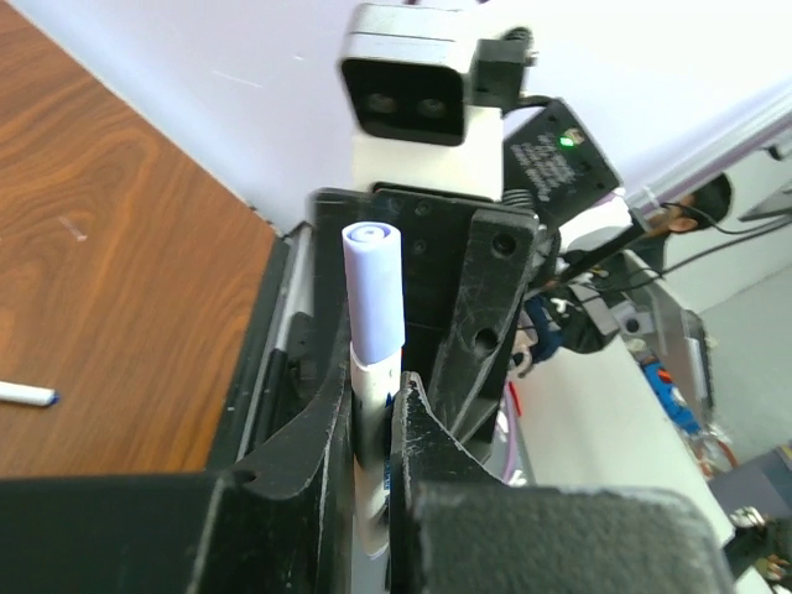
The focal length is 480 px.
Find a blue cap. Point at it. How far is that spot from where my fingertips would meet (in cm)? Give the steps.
Where the fingertips would meet: at (377, 380), depth ≈ 14.8 cm
Blue cap: at (373, 244), depth ≈ 9.9 cm
Forward = object depth - fingertip depth = 9.9 - 14.8 = -4.9 cm
Right of the fingertips ≈ 0.2 cm
Down from the fingertips ≈ -3.6 cm
Straight-line distance = sqrt(forward^2 + right^2 + down^2) = sqrt((-4.9)^2 + 0.2^2 + (-3.6)^2) = 6.1 cm
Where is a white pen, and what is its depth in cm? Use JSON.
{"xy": [12, 392], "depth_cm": 28.8}
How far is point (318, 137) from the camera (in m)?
0.643
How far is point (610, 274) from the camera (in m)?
0.799
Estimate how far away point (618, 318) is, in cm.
80.6
